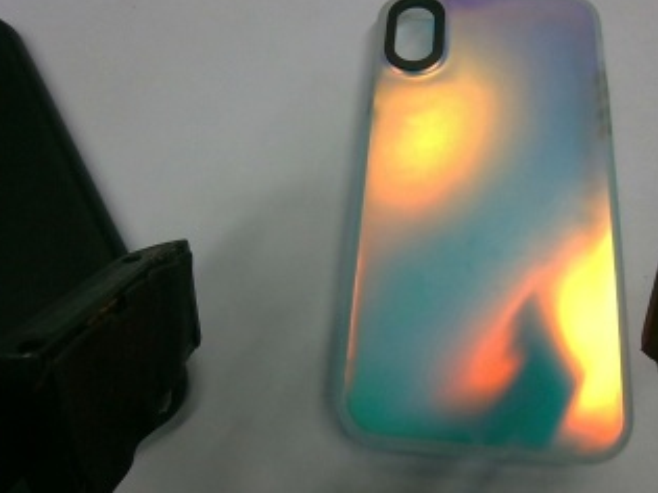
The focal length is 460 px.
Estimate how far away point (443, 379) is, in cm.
12.3
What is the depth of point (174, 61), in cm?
16.3
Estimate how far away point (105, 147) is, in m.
0.15
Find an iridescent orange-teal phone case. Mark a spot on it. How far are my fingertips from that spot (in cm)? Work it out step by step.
Where the fingertips would meet: at (416, 273), depth: about 11.4 cm
Iridescent orange-teal phone case: at (483, 220), depth: about 13.8 cm
Forward = object depth - fingertip depth = 13.8 - 11.4 = 2.4 cm
Right of the fingertips: about 2.2 cm
Down from the fingertips: about -1.4 cm
Total distance = sqrt(forward^2 + right^2 + down^2) = sqrt(2.4^2 + 2.2^2 + (-1.4)^2) = 3.5 cm
